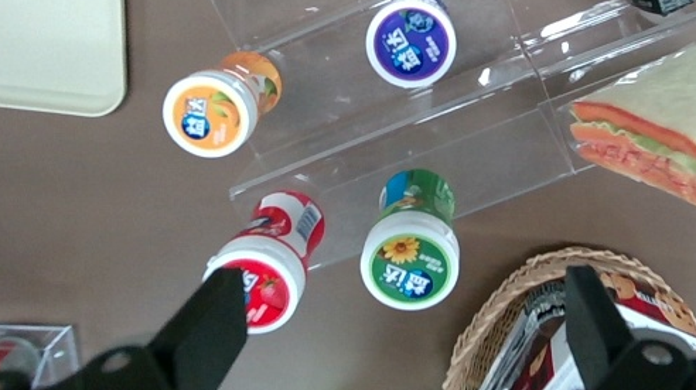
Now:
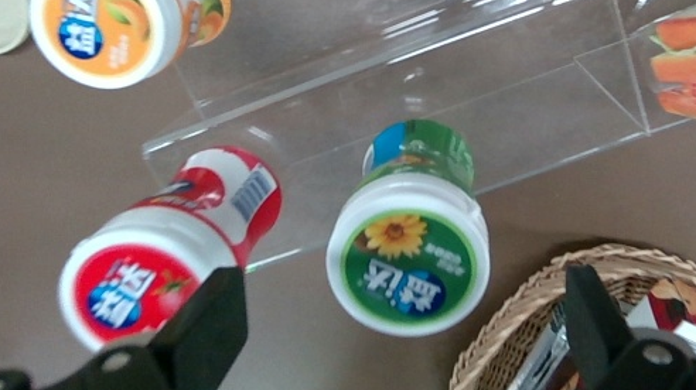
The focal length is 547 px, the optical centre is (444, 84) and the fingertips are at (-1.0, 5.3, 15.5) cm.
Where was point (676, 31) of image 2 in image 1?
[582, 110]
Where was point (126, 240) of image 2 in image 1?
[240, 257]
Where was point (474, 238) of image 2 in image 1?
[448, 250]
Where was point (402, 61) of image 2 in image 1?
[403, 130]
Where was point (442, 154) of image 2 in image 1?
[430, 195]
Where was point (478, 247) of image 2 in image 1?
[451, 256]
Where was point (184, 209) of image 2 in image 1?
[271, 236]
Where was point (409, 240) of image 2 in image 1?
[409, 252]
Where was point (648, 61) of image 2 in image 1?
[569, 126]
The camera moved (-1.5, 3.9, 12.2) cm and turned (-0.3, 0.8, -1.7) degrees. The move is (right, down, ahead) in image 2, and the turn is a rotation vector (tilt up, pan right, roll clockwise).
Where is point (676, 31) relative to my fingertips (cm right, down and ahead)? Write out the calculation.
Same point in image 1: (582, 110)
Lens distortion: small
Corrected for the turn = (582, 110) rotated by (0.3, -0.8, 1.7) degrees = (573, 111)
Shift in x = 573 − 676 = -103 px
Pixels from centre = 573 − 444 = 129 px
Depth = (focal length × move right − pixels from centre × move ahead) ÷ shift = (547 × (-1.5) − 129 × 12.2) ÷ (-103) = (-820.5 − 1573.8) ÷ (-103) = -2394.3 ÷ (-103) = 23.2 cm
Right of the camera = (x − centre x) × depth ÷ focal length = (676 − 444) × 23.2 ÷ 547 = 9.8 cm
Down from the camera = (y − centre y) × depth ÷ focal length = (31 − 84) × 23.2 ÷ 547 = -2.2 cm
Offset = (right, down, depth) − fingertips = (9.8, -2.2, 23.2) − (-1.0, 5.3, 15.5) = (10.8, -7.5, 7.7) cm
Is that point where the fingertips would close? no
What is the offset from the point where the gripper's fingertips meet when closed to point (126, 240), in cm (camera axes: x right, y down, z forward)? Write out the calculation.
Same point in image 1: (240, 257)
Lens distortion: small
Corrected for the turn = (240, 257) rotated by (0.3, -0.8, 1.7) degrees = (227, 249)
Shift in x = 227 − 126 = 101 px
Pixels from centre = 227 − 444 = -217 px
Depth = (focal length × move right − pixels from centre × move ahead) ÷ shift = (547 × (-1.5) − (-217) × 12.2) ÷ 101 = (-820.5 − (-2647.4)) ÷ 101 = 1826.9 ÷ 101 = 18.1 cm
Right of the camera ≈ -10.7 cm
Down from the camera ≈ 5.3 cm
Offset = (right, down, depth) − fingertips = (-10.7, 5.3, 18.1) − (-1.0, 5.3, 15.5) = (-9.7, 0.0, 2.6) cm
Is that point where the fingertips would close? no
